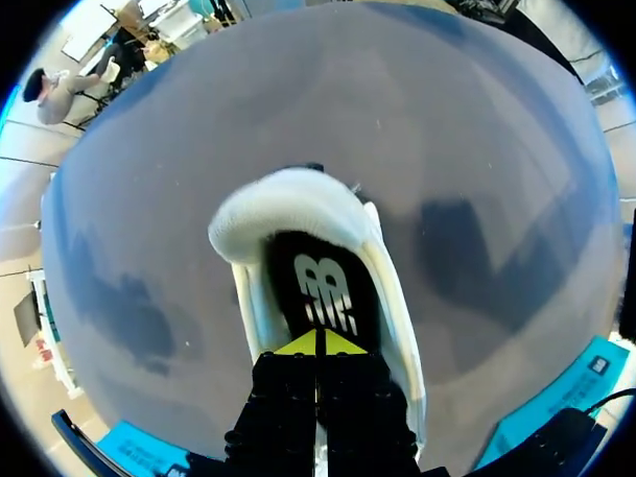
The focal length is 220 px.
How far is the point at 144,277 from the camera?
18.9cm

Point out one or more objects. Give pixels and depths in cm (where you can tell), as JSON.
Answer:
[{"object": "white sneaker", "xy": [394, 314]}, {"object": "worktop", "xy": [491, 147], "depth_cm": 15.7}]

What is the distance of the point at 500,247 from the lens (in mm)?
158

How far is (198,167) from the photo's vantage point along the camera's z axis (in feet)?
0.593

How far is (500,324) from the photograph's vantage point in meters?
0.157

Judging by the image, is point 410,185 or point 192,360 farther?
point 192,360

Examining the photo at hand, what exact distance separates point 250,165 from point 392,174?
0.119 metres

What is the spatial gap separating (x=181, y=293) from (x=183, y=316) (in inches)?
0.97

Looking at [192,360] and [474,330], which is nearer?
[474,330]

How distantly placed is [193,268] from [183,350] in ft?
0.323

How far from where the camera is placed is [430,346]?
0.541 feet

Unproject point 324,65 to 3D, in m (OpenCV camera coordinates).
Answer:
(0.005, -0.173, 0.170)

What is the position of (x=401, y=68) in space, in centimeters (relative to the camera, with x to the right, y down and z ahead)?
(8.4, -17.5, 16.3)

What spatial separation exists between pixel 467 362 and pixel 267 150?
0.922ft

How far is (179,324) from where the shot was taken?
185 millimetres

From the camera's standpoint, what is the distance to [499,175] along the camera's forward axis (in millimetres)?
156

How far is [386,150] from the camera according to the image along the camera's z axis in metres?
0.166
